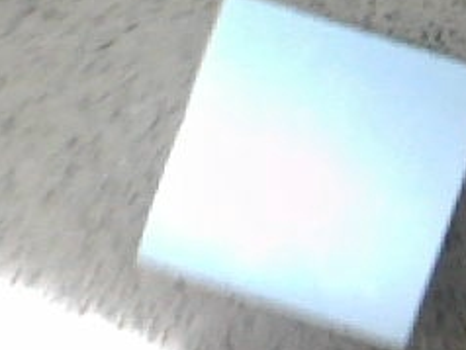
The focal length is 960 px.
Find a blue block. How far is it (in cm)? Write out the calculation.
Location: (312, 176)
Edges: (269, 303), (363, 31)
Apparent size = sqrt((363 - 269)^2 + (303 - 31)^2) = 288 px
Actual size: about 5.8 cm
Distance from the camera = focal length * actual size / apparent size = 960 * 5.8 / 288 = 19.3 cm
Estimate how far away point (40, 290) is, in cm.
25.3
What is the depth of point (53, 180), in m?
0.255
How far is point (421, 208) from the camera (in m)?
0.191
